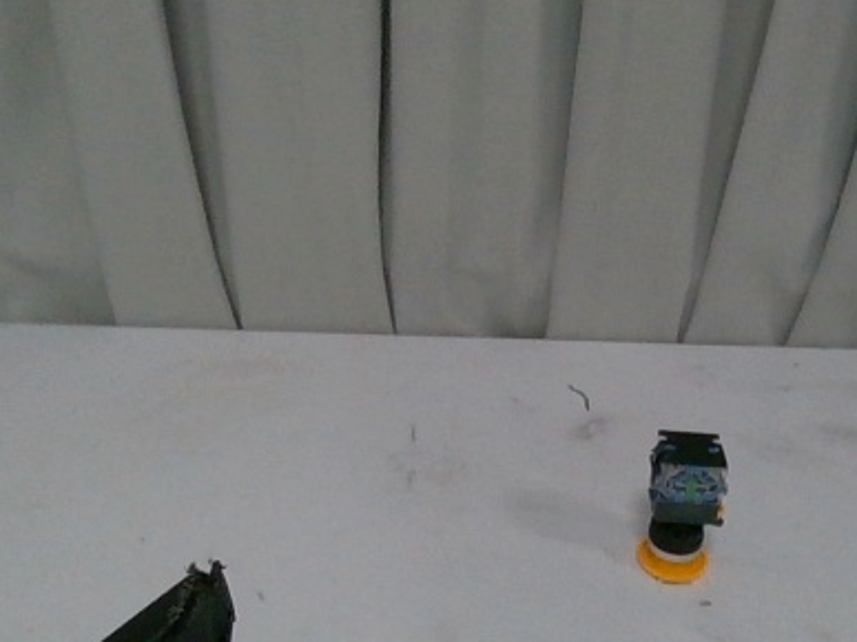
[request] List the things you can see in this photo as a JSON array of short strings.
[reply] ["white tabletop", "grey curtain", "small black and blue device with a yellow-orange round base", "tip of a black gripper finger", "small dark bit of thread or debris"]
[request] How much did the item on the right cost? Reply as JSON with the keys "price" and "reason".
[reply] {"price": null, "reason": "The photo doesn't show what the item cost, so I can't tell."}
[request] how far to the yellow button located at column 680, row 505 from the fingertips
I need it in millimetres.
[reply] ~354 millimeters.
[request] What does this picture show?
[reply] A small black and blue device with a round yellow-orange base stands on a pale tabletop in front of a pleated grey curtain, with a black gripper tip at the bottom left.
